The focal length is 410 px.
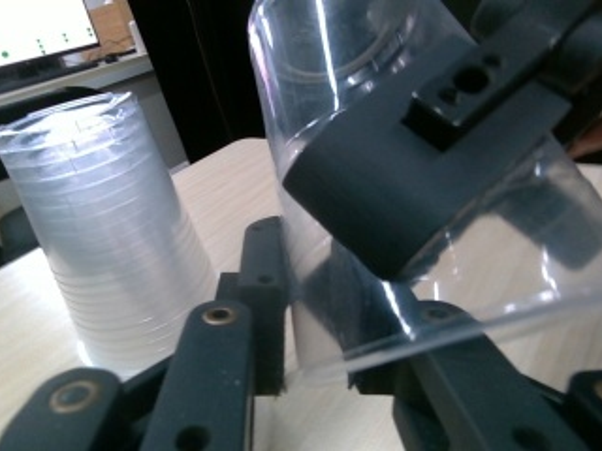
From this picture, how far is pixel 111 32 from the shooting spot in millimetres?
1707

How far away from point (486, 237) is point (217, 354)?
5.6cm

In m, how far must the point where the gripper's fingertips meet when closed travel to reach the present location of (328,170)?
0.05

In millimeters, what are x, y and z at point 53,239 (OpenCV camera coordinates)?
(-88, 5, 137)

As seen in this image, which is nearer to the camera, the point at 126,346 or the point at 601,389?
the point at 601,389

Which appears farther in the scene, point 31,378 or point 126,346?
point 31,378

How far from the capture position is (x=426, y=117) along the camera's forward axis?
0.07 m

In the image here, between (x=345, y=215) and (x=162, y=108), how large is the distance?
180.8cm

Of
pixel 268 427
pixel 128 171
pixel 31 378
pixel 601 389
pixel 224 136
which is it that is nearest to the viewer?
pixel 601 389

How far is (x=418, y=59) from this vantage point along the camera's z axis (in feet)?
0.24

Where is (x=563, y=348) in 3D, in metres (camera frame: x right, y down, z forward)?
(0.149, 0.070, 0.244)

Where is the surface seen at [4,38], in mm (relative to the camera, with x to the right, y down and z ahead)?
(-1101, -697, 1420)

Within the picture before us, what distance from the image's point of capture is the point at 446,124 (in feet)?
0.21

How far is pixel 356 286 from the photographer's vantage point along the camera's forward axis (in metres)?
0.09

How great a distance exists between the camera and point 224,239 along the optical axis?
0.41m

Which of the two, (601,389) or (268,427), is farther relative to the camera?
(268,427)

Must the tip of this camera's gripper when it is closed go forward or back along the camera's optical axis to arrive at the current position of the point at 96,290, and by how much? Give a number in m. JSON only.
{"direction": "forward", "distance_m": 0.029}

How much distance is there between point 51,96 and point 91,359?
3.120ft

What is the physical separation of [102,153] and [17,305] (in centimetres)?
33.0

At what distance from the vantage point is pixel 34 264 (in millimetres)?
435

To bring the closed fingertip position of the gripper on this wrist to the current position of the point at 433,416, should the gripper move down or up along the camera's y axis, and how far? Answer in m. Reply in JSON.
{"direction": "down", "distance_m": 0.025}

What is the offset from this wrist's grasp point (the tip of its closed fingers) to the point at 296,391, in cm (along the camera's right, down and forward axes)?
(-0.3, 9.2, 12.9)

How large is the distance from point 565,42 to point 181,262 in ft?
0.44

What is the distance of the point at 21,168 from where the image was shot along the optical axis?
12.6cm

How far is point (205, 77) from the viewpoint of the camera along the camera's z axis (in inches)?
54.80

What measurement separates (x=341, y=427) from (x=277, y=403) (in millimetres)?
40

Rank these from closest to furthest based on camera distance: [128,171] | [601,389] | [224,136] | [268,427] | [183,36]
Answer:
[601,389], [128,171], [268,427], [183,36], [224,136]
